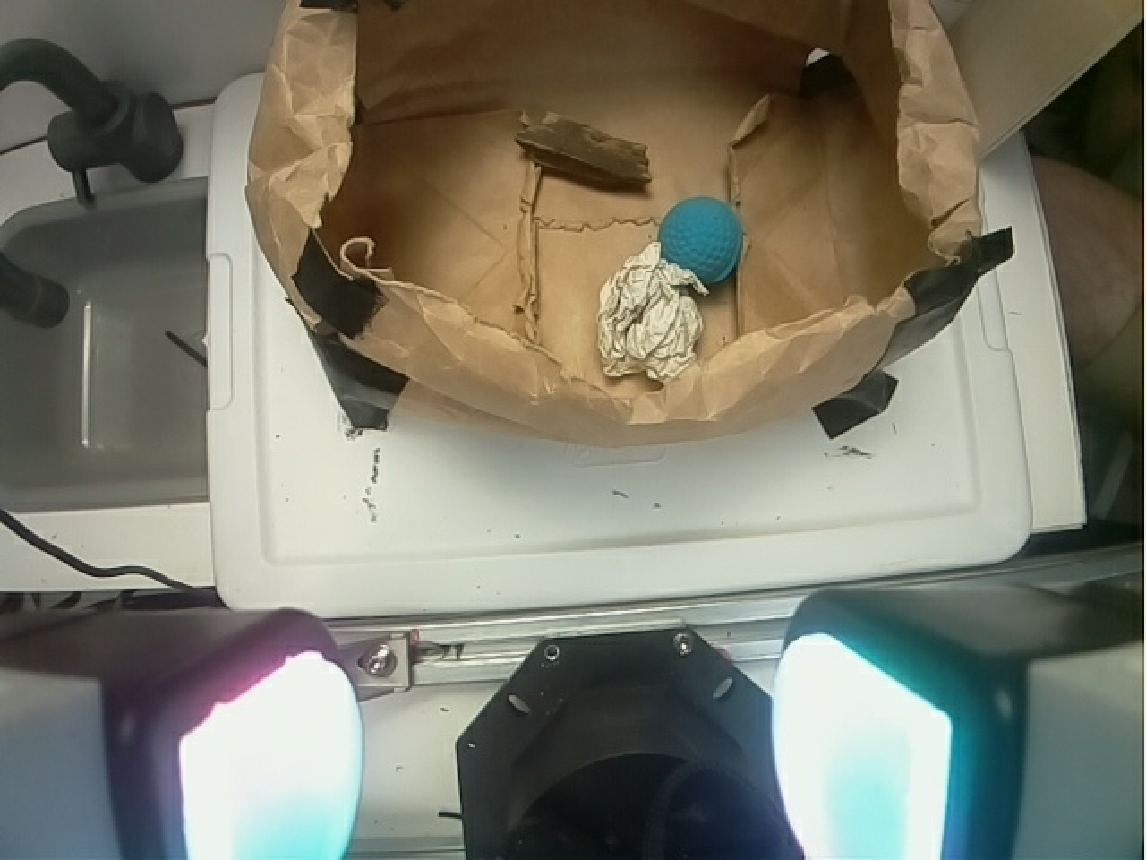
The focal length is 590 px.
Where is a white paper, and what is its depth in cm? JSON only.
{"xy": [647, 312], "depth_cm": 26.3}
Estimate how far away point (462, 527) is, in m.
0.285
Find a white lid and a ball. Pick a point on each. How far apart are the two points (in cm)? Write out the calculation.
White lid: at (591, 513), depth ≈ 28.4 cm
Ball: at (701, 240), depth ≈ 26.1 cm
Offset in the image plane ≈ 13.2 cm
Depth offset = 28.4 - 26.1 = 2.3 cm
Distance = √(offset in the image plane² + depth offset²) = √(13.2² + 2.3²) = 13.4 cm
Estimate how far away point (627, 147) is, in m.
0.288
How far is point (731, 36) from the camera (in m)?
0.278
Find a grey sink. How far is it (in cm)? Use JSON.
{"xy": [99, 350], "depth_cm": 31.7}
